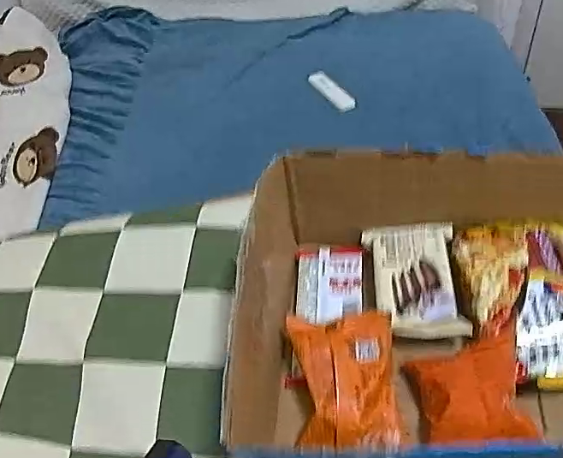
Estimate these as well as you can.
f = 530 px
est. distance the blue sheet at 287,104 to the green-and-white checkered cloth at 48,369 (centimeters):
91
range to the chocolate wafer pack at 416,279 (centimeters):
40
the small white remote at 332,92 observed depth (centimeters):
122
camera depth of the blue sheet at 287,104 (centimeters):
120
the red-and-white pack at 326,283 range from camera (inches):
17
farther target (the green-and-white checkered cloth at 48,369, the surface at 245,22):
surface at 245,22
